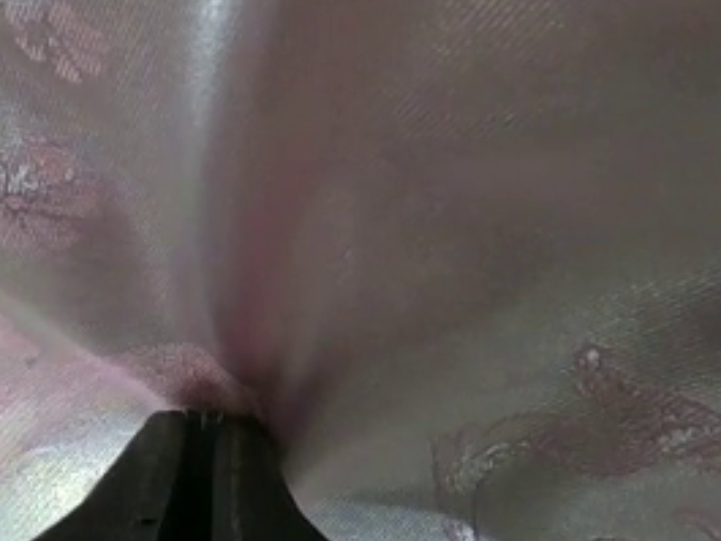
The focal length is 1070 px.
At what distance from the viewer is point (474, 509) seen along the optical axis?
12.5 centimetres

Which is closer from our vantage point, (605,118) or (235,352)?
(605,118)

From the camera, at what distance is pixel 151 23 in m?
0.113

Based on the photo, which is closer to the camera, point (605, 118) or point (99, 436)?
point (605, 118)

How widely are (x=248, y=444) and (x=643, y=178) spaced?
55 mm

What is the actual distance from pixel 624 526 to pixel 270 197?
0.174 feet

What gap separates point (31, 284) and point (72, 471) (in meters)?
0.031

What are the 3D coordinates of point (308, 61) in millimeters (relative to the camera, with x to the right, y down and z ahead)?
(-5, -21, 107)

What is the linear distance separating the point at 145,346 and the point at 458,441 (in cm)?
4.3

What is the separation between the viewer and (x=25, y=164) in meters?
0.128

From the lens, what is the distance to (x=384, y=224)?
0.376 feet

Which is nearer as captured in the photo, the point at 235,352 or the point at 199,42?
the point at 199,42

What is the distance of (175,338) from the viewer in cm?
13.7

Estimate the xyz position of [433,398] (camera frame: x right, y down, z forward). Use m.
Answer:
(0.008, 0.015, 0.123)

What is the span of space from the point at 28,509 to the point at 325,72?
3.58 inches

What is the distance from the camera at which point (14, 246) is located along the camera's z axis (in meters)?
0.135

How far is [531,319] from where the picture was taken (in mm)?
114

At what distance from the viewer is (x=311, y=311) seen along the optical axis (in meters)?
0.125

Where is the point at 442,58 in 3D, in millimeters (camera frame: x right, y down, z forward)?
(7, -19, 100)

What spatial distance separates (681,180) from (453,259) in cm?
2.4

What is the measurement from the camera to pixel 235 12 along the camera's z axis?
4.27 inches
